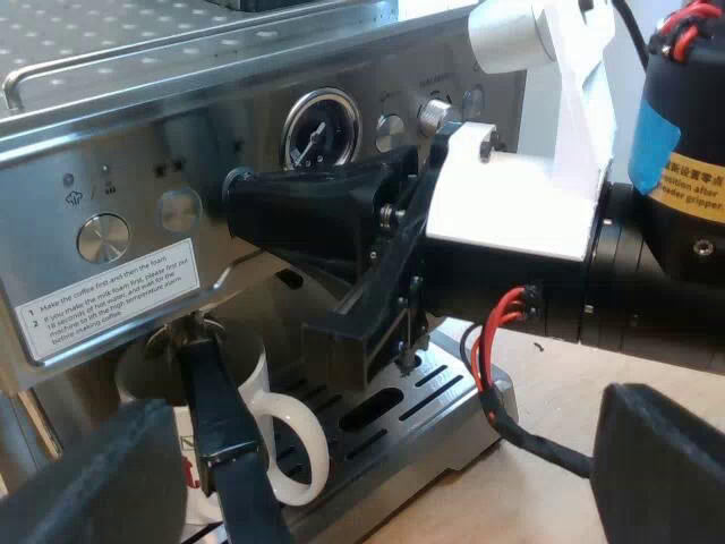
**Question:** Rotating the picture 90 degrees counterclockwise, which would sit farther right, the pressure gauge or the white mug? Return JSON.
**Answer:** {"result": "the white mug"}

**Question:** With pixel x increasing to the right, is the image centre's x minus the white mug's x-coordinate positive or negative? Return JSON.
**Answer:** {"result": "positive"}

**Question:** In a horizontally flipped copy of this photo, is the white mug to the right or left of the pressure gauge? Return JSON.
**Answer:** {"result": "right"}

